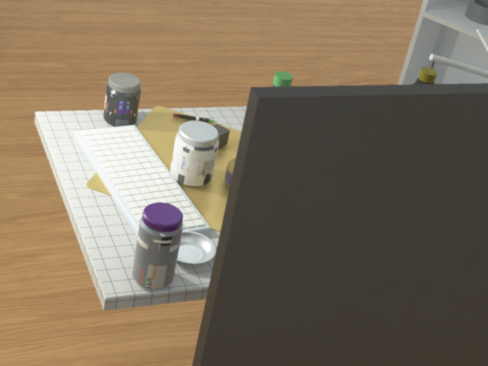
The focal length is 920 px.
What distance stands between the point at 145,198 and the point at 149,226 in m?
0.247

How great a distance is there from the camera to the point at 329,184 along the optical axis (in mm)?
941

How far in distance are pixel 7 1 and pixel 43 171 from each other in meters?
1.430

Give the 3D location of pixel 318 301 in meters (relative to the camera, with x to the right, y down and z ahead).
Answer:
(0.084, 0.134, 1.040)

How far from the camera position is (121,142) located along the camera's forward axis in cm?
180.0

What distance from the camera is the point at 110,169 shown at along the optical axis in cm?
171.3

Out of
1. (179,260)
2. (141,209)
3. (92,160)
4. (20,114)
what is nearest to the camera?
(179,260)

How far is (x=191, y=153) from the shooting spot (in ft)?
5.565

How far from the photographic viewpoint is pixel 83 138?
1792 mm

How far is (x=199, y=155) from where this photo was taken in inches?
66.87

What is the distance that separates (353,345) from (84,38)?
10.637 ft

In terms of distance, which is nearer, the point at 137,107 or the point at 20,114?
the point at 137,107

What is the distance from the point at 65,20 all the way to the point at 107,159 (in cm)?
266.1

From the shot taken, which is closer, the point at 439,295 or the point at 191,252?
the point at 439,295

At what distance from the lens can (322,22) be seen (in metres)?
4.795

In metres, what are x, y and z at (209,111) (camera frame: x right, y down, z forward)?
(-0.075, -0.155, 2.003)

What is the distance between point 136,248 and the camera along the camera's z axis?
1.456m
